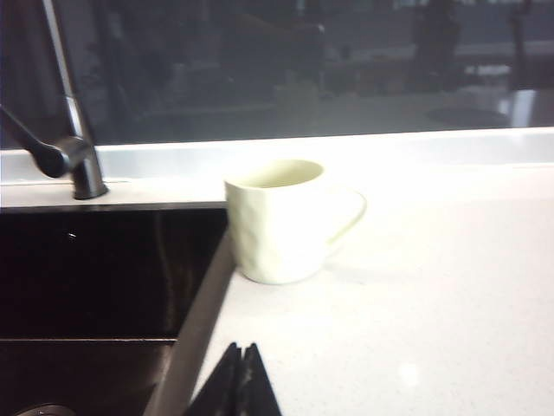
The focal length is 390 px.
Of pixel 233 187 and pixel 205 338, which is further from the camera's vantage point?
pixel 233 187

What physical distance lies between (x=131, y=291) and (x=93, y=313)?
0.071 m

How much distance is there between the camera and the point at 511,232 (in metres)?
0.403

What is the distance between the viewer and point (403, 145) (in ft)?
1.924

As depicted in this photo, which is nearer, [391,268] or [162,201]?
[391,268]

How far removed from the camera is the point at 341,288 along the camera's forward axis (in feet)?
1.080

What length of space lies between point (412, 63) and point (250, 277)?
41.1cm

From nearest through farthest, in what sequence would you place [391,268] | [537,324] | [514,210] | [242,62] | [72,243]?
1. [537,324]
2. [391,268]
3. [514,210]
4. [72,243]
5. [242,62]

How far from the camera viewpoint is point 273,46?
0.568 metres

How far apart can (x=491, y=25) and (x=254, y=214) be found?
46.8 cm

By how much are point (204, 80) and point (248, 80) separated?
0.066m

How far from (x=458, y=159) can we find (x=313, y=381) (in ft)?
1.513

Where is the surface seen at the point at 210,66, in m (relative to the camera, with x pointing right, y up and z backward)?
(-0.105, 0.206, -0.580)

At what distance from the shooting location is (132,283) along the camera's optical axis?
0.539 m

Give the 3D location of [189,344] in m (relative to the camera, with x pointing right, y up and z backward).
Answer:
(-0.065, -0.096, -0.275)

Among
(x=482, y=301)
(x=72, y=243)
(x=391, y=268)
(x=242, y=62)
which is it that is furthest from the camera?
(x=242, y=62)

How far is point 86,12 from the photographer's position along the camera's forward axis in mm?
558

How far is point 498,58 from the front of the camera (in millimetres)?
561

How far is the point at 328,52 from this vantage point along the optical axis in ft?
1.863

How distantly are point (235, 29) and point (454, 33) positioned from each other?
0.307 metres

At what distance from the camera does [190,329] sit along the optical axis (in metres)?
0.288

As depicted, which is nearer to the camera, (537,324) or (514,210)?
(537,324)

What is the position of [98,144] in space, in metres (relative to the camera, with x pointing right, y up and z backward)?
(-0.292, 0.099, -0.630)
